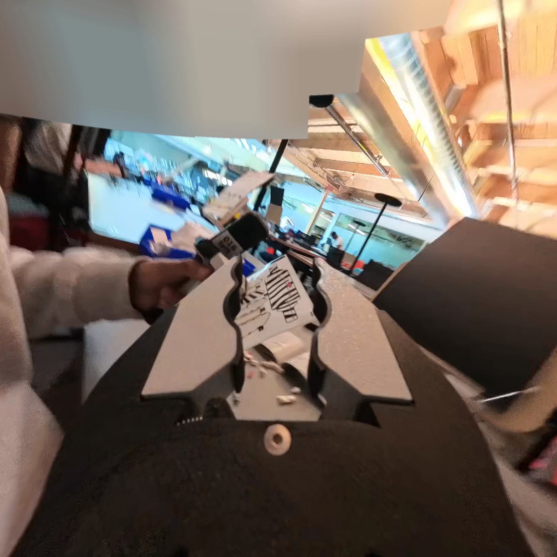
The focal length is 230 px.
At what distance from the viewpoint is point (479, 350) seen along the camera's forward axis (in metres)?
0.433

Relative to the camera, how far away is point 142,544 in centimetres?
3.7

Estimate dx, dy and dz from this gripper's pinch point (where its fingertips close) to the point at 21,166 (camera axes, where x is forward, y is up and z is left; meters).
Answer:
(1.437, 0.750, 1.748)

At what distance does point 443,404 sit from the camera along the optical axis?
6.0 cm

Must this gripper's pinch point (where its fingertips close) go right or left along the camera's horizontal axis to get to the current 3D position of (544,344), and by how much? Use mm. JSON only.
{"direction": "right", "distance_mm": 452}

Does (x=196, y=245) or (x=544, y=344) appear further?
(x=544, y=344)

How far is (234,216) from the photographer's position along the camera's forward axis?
4.276 ft

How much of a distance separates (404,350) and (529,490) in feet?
2.418

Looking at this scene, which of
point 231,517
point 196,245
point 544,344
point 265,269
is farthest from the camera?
point 544,344

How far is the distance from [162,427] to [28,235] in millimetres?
2146

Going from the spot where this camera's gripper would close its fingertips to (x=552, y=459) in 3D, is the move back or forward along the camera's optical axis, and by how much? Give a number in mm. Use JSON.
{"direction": "forward", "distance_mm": 1282}

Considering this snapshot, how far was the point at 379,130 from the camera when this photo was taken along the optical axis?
3083 mm

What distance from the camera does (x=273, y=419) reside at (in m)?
0.350

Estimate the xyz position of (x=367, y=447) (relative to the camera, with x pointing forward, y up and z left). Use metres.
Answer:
(0.049, -0.035, -0.019)

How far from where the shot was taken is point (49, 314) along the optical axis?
0.275 metres

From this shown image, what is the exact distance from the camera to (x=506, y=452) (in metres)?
2.101

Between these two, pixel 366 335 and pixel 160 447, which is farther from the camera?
pixel 366 335

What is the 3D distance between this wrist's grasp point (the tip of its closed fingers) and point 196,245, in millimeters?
158

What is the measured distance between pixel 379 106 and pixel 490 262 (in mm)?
3184

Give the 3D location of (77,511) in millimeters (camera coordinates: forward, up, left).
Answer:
(42, -42, 36)

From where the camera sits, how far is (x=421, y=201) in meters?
4.459

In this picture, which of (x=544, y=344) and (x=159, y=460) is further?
(x=544, y=344)

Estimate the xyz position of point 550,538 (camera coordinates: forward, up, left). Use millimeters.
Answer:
(378, -421, -440)

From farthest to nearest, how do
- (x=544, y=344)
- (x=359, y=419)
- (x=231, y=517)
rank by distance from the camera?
1. (x=544, y=344)
2. (x=359, y=419)
3. (x=231, y=517)

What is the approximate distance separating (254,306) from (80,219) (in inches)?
49.05

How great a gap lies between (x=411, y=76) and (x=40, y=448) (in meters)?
3.160
